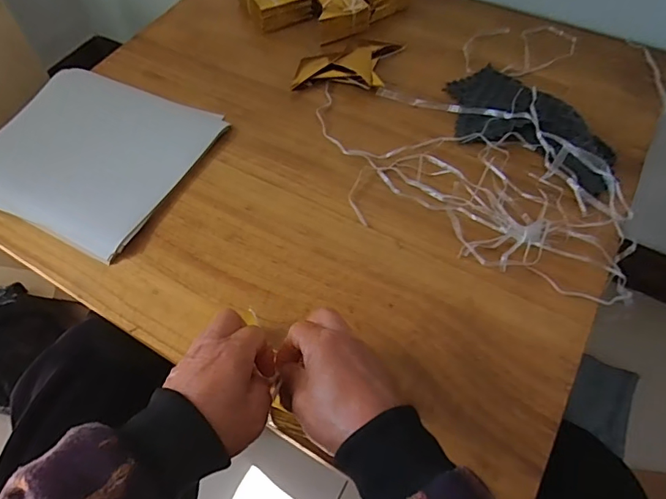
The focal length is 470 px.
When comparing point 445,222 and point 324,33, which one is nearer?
point 445,222

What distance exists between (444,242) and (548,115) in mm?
205

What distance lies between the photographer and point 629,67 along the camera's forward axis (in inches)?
24.11

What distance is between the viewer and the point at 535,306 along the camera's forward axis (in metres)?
0.44

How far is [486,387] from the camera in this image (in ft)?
1.33

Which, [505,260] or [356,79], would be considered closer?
[505,260]

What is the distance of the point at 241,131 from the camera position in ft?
1.82

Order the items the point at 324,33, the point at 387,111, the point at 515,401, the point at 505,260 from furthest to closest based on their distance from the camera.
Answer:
the point at 324,33, the point at 387,111, the point at 505,260, the point at 515,401

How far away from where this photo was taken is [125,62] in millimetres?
611

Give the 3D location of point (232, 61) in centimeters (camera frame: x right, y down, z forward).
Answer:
(-13.8, -25.8, 62.7)

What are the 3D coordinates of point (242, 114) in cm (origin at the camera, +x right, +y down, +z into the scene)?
(-11.3, -16.8, 57.1)

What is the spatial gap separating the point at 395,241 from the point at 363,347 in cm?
16.9

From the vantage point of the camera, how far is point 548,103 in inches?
22.03

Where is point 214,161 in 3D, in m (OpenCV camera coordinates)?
(-0.137, -0.101, 0.526)

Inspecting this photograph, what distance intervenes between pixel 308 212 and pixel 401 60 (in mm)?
271

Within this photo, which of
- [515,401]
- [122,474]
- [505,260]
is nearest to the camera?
[122,474]

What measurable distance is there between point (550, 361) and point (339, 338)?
0.668 ft

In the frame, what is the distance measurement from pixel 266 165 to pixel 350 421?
1.077 feet

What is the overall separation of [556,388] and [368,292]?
0.17m

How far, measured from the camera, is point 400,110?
1.889 ft

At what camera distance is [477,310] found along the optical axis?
43.8cm

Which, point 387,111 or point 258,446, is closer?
point 387,111

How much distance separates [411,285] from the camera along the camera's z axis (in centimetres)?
45.2
